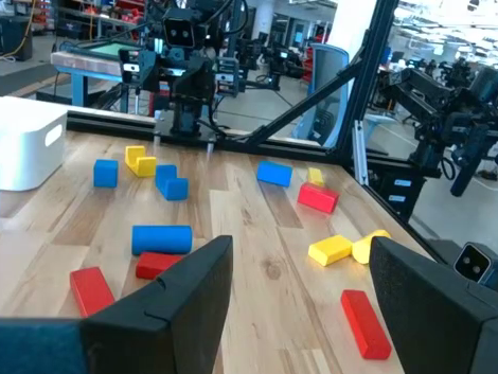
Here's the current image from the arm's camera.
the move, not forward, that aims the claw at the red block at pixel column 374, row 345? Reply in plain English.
The lateral and vertical move bringing the gripper in line with the red block at pixel column 374, row 345 is 8 centimetres right and 18 centimetres down.

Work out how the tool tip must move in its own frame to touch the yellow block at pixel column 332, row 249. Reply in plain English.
The hand-frame displacement from the fingertips to the yellow block at pixel column 332, row 249 is 6 centimetres right, 16 centimetres down and 29 centimetres forward.

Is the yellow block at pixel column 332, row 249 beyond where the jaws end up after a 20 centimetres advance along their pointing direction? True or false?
True

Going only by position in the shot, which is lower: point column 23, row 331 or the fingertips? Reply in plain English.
Point column 23, row 331 is lower in the shot.

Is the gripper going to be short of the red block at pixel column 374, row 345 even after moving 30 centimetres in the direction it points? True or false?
False

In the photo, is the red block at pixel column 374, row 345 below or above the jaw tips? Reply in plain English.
In the photo, the red block at pixel column 374, row 345 is below the jaw tips.

